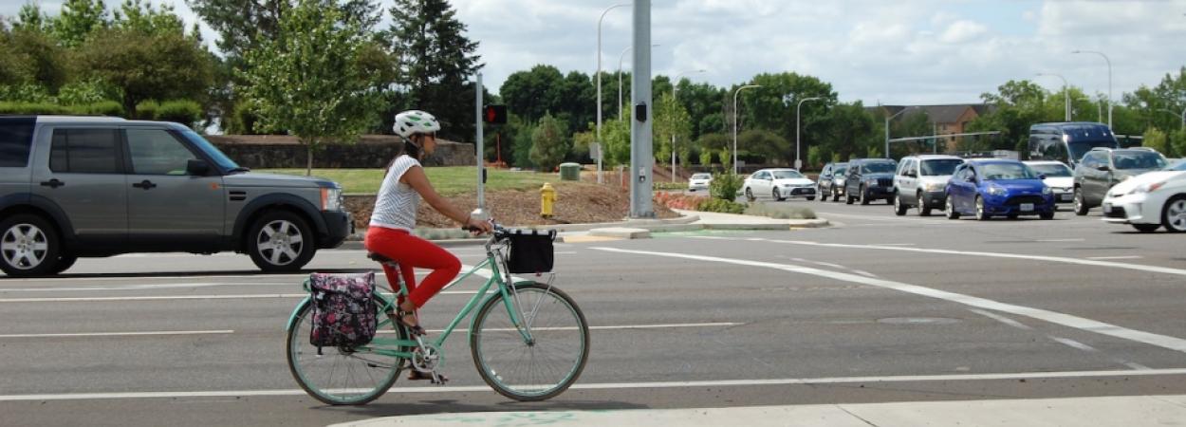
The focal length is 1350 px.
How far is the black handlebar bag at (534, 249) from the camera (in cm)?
752.0
